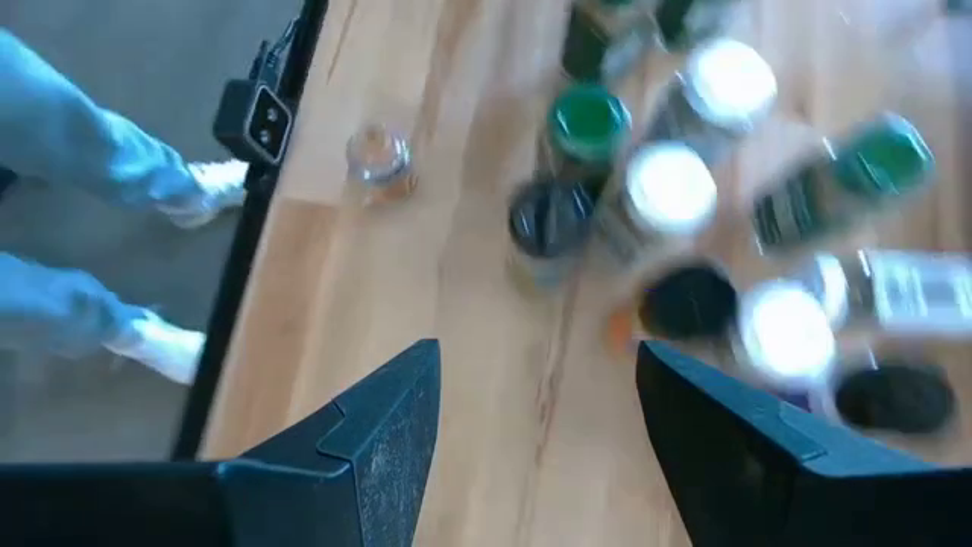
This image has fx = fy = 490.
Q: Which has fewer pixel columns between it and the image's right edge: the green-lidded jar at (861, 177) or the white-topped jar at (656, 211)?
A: the green-lidded jar
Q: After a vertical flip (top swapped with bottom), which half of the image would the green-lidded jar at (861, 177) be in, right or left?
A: right
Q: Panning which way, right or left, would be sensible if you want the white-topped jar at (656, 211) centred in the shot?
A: right
